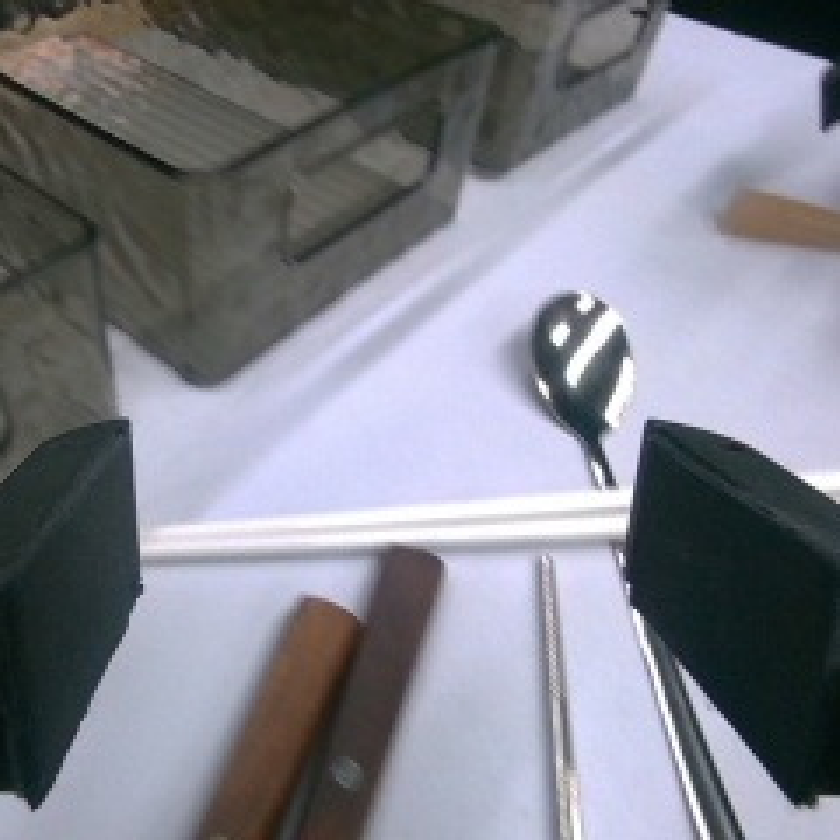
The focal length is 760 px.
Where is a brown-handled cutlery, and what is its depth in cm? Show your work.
Pixel: (327, 698)
Endpoints: (250, 713), (318, 743)
Apparent size = sqrt((318 - 250)^2 + (743 - 713)^2) = 74 px
Physical size ≈ 1.6 cm
Depth = focal length * physical size / apparent size = 760 * 1.6 / 74 = 16.4 cm
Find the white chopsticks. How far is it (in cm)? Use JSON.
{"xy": [414, 523], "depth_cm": 21.7}
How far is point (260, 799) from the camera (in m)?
0.157
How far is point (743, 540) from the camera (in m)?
0.079
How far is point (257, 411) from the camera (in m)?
0.244
